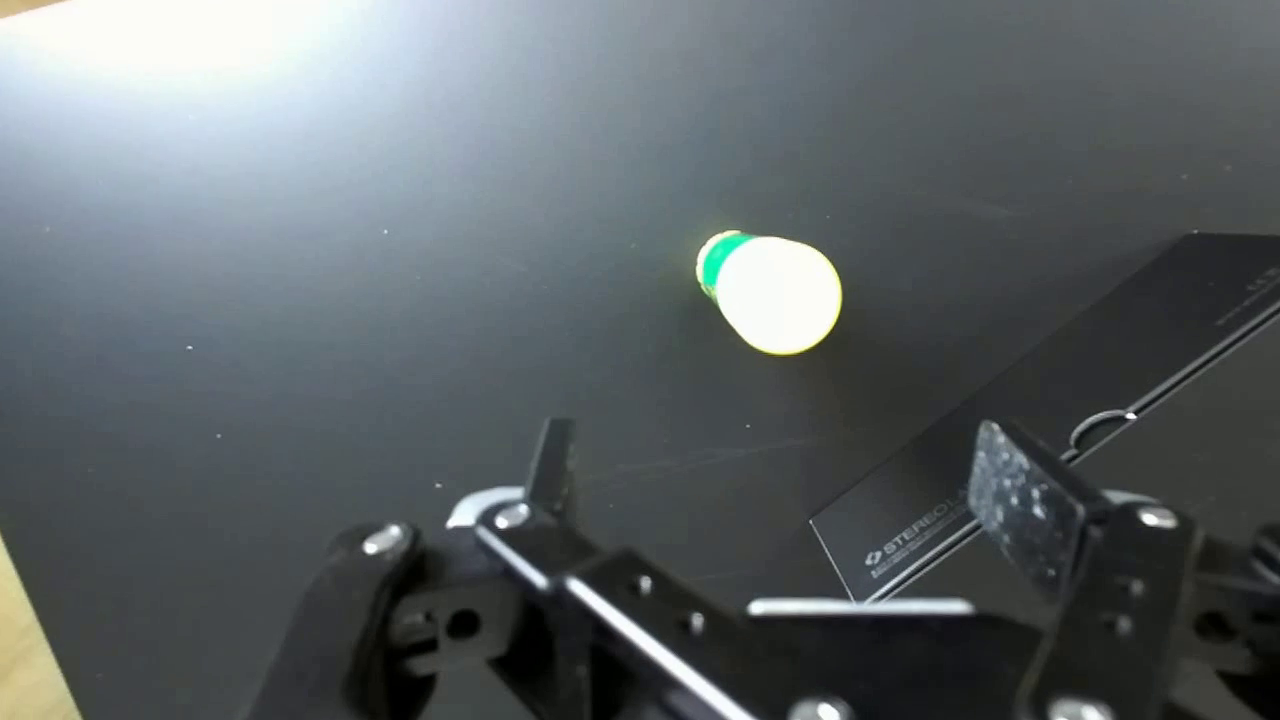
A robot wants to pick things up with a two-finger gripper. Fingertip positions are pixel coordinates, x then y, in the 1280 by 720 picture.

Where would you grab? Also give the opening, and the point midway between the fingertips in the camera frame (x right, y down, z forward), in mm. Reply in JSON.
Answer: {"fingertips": [[718, 354], [813, 214]], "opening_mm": 54, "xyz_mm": [39, -25, 239]}

